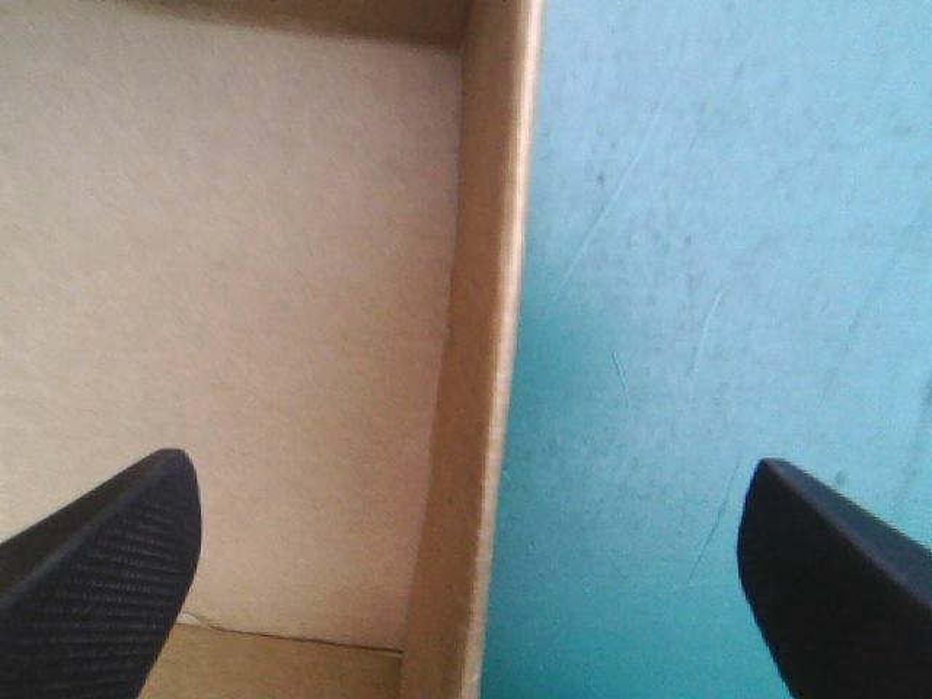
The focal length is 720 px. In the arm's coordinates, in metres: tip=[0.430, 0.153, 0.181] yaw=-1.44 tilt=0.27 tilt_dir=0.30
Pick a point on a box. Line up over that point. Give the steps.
Box: at (264, 197)
Spot straight below the gripper: (471, 504)
Offset right in the image ~ -0.065 m
Offset up in the image ~ 0.057 m
Image right, in the arm's axes = (cos(yaw), sin(yaw)) = (cos(-1.44), sin(-1.44)) = (0.130, -0.991)
Image up, in the arm's axes = (-sin(yaw), cos(yaw)) = (0.991, 0.130)
Move = offset right * image right + offset up * image up = -0.065 * (0.130, -0.991) + 0.057 * (0.991, 0.130) = (0.048, 0.072) m
Target = tip + move = (0.430, 0.153) + (0.048, 0.072) = (0.478, 0.225) m
Distance to move = sqrt(0.048**2 + 0.072**2) = 0.087 m
Lined up to begin with (within 0.02 m)? 0.087 >= 0.02, so no
